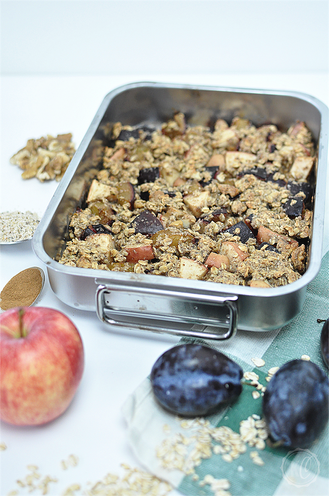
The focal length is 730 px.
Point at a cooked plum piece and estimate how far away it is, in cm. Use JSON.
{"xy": [136, 133], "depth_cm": 63.4}
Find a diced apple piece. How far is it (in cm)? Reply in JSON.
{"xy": [276, 239], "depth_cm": 51.7}
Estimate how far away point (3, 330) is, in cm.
43.1
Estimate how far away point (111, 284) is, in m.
0.462
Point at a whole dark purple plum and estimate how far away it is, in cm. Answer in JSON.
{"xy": [195, 380], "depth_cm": 42.9}
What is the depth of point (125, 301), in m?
0.471
